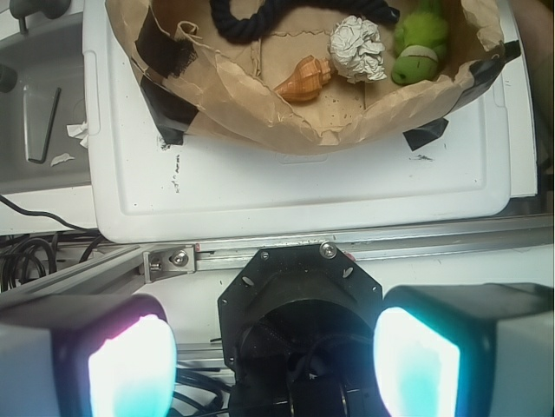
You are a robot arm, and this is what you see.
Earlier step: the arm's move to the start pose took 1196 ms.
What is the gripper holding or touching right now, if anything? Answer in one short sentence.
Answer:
The gripper isn't holding anything.
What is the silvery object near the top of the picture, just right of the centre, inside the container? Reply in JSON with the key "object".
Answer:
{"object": "crumpled ball of foil"}
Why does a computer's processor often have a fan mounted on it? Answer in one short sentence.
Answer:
The fan carries heat away so the processor doesn't overheat.
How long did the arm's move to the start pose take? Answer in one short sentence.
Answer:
The move to the start pose took 1196 ms.
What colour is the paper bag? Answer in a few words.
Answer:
Light brown
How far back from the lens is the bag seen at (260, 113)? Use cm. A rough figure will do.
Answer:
Close to 16 cm.
